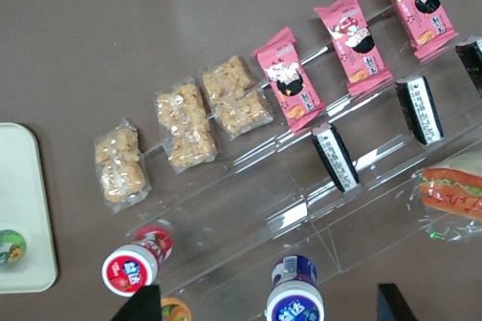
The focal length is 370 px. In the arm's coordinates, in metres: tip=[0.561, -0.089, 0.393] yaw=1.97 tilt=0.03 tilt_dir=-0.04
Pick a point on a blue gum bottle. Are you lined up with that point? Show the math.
Blue gum bottle: pixel (294, 306)
Going straight down, the gripper lands at: (294, 154)
Error right in the picture ≈ 0.003 m
Error up in the picture ≈ -0.109 m
Picture right, in the arm's axes = (cos(yaw), sin(yaw)) = (cos(1.97), sin(1.97)) = (-0.389, 0.921)
Picture up, in the arm's axes = (-sin(yaw), cos(yaw)) = (-0.921, -0.389)
Move = error right × picture right + error up × picture up = 0.003 × (-0.389, 0.921) + (-0.109) × (-0.921, -0.389) = (0.099, 0.045) m
Goal = tip + move = (0.561, -0.089) + (0.099, 0.045) = (0.660, -0.044) m
Length of the move = √(0.099² + 0.045²) = 0.109 m
Lined up (within 0.02 m)? 0.109 ≥ 0.02, so no
